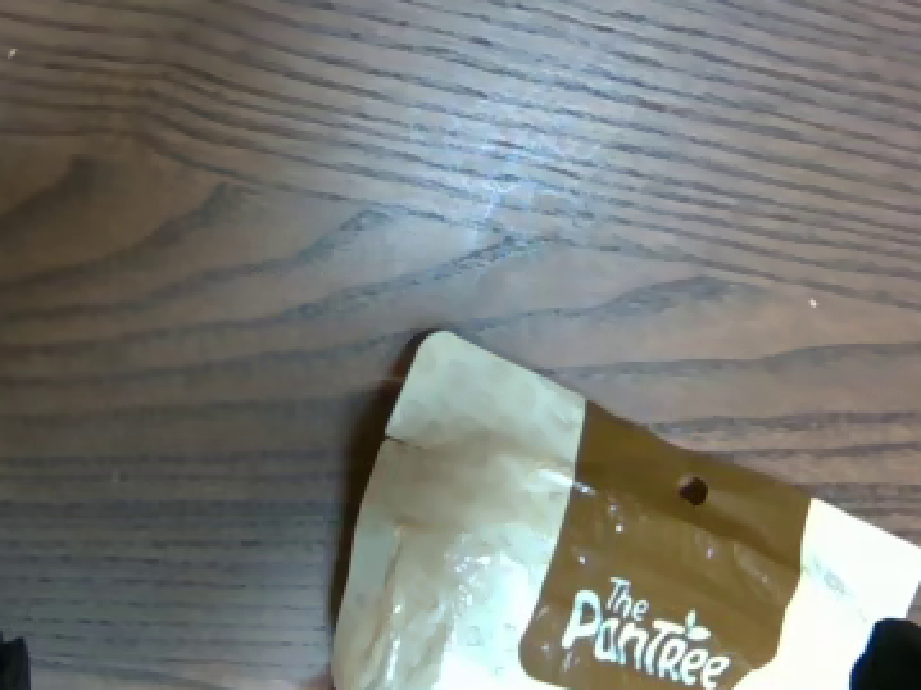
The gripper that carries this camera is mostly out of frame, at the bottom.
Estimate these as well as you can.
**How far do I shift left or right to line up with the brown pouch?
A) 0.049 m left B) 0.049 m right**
B)

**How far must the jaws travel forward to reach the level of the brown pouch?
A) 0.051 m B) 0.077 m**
B)

